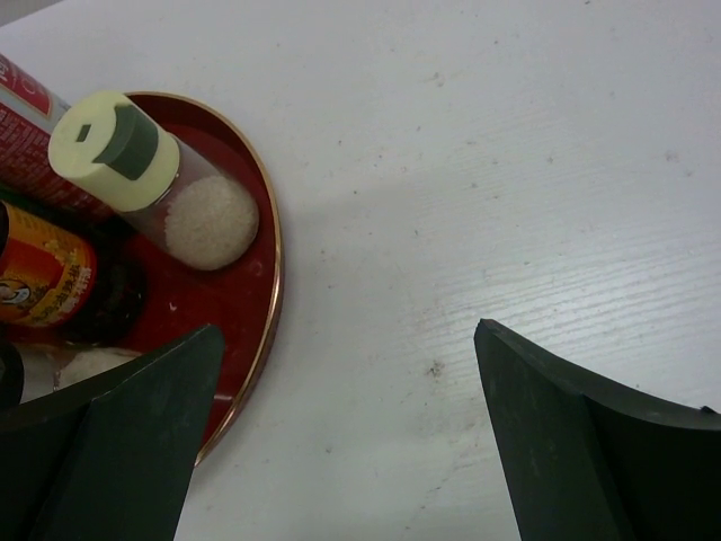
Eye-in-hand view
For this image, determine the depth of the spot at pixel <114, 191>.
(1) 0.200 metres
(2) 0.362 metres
1

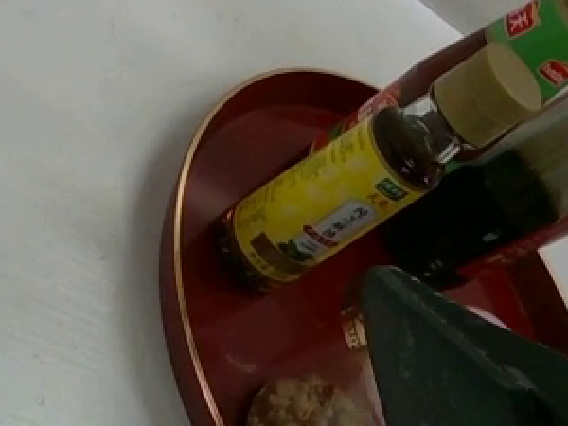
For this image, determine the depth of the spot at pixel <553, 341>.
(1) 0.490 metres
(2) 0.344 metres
1

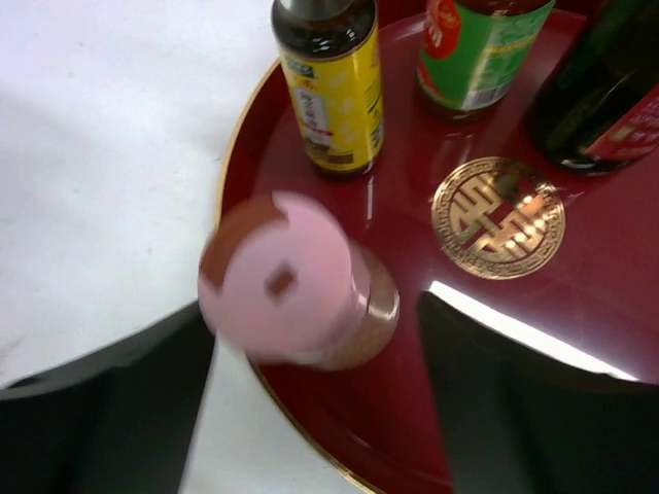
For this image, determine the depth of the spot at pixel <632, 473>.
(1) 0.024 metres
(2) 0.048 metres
2

